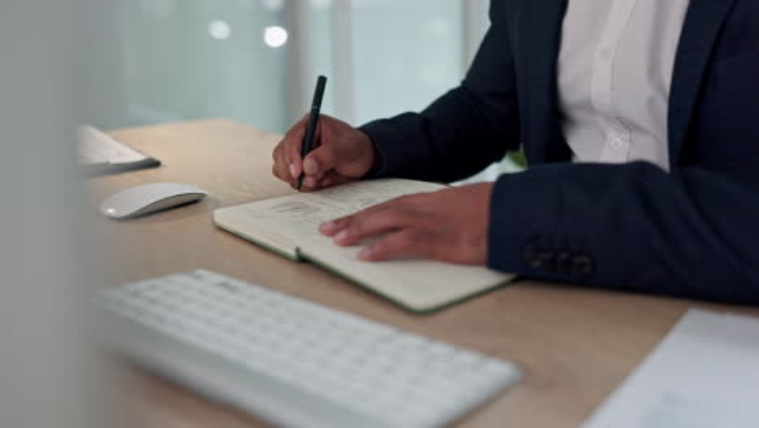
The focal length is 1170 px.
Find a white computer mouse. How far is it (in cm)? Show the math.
Location: (150, 200)
Edge pixels: (101, 208), (203, 190)
Span in the image = sqrt((203 - 101)^2 + (208 - 190)^2) = 104 px
True span: about 10.5 cm
Depth = focal length * true span / span in the image = 1170 * 10.5 / 104 = 118.1 cm
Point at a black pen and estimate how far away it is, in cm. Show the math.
Location: (312, 125)
Edge pixels: (299, 190), (323, 77)
Span in the image = sqrt((323 - 299)^2 + (190 - 77)^2) = 116 px
True span: about 12.3 cm
Depth = focal length * true span / span in the image = 1170 * 12.3 / 116 = 124.1 cm
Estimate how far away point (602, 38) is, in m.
1.287
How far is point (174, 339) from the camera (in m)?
0.798
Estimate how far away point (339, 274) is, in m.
0.962
